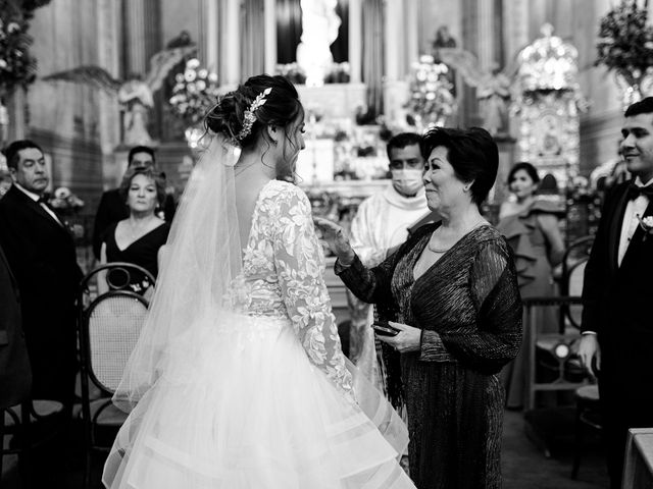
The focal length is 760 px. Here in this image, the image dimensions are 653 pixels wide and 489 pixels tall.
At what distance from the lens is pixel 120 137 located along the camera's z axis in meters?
14.6

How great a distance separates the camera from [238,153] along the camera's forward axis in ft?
8.87

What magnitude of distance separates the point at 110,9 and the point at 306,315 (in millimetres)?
14673

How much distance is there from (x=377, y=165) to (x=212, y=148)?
10181mm

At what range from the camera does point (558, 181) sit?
41.1 feet

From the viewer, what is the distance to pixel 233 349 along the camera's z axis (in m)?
2.22

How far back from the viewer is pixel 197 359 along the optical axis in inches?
88.1

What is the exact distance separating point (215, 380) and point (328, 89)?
12762 millimetres

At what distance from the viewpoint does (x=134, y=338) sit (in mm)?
3395

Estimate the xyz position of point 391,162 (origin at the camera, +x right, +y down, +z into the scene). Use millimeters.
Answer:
(319, -404, 3748)

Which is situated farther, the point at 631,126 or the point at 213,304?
the point at 631,126

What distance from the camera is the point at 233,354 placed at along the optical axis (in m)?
2.21

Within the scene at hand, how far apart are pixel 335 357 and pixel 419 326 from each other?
1.27 feet

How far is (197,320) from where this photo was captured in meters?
2.28

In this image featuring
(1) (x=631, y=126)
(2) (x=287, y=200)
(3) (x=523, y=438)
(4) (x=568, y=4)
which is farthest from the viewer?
(4) (x=568, y=4)

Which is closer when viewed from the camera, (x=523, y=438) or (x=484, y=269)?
(x=484, y=269)

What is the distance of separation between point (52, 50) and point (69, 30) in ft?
2.69

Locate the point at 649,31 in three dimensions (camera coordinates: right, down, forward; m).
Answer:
(3.82, -2.53, 9.00)

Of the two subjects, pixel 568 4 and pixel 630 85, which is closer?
pixel 630 85

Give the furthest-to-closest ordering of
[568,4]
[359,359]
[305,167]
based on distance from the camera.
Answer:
[568,4] → [305,167] → [359,359]

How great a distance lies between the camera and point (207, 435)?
2109 mm

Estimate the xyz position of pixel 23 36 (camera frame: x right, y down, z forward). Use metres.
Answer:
(-3.85, -2.65, 9.68)

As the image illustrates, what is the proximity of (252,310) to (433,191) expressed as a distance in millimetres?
721
